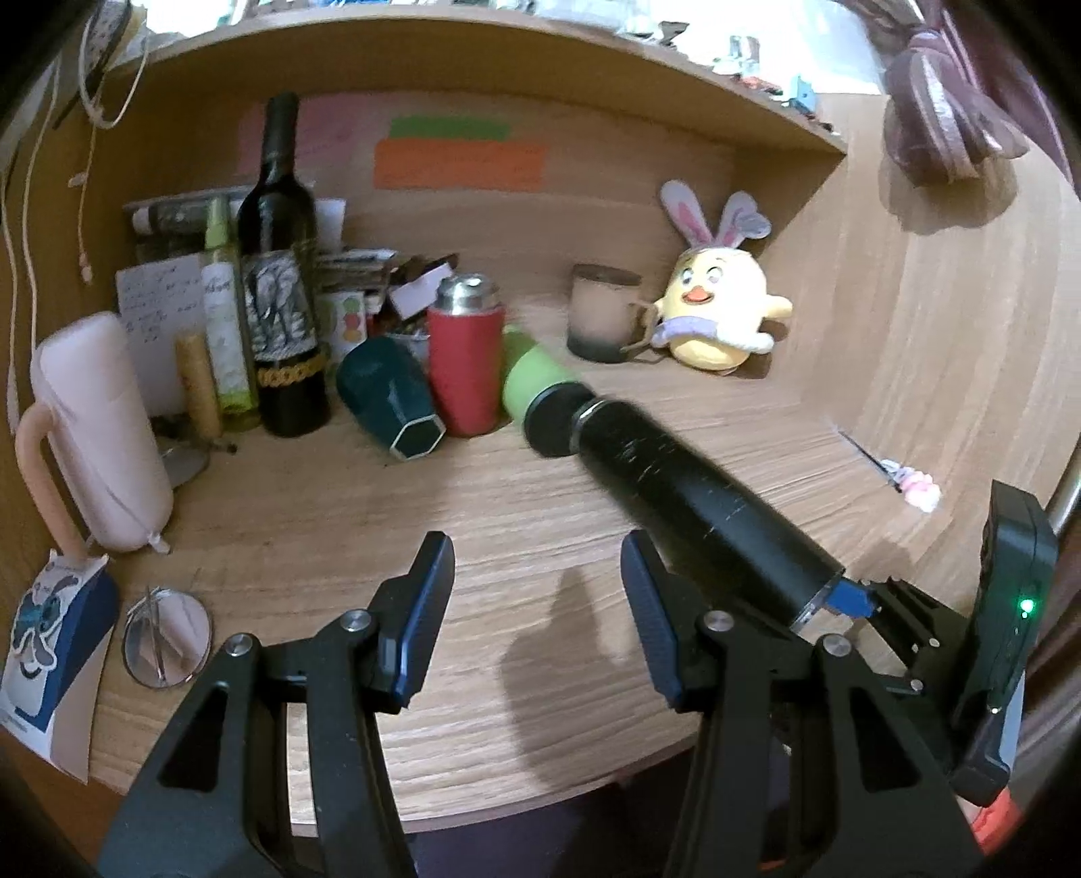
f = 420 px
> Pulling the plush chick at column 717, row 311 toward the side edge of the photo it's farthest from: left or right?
Left
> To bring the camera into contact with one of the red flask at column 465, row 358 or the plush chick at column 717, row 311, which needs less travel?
The red flask
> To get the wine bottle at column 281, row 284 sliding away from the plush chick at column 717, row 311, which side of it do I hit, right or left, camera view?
Right
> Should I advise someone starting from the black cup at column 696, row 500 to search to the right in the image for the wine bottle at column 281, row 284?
No
